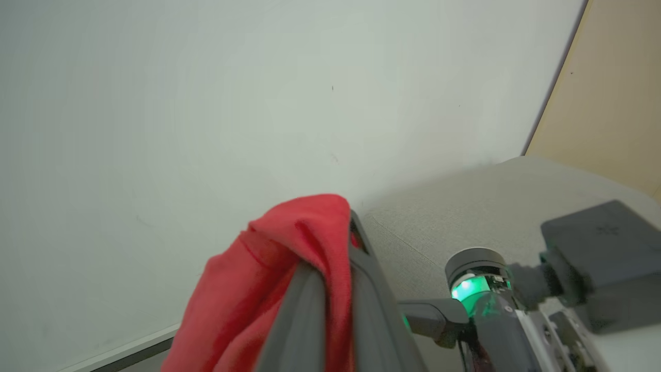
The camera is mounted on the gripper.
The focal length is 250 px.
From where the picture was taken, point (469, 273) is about 0.177 meters away.
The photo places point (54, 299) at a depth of 0.424 meters.
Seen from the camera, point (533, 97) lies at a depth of 1.240 meters.
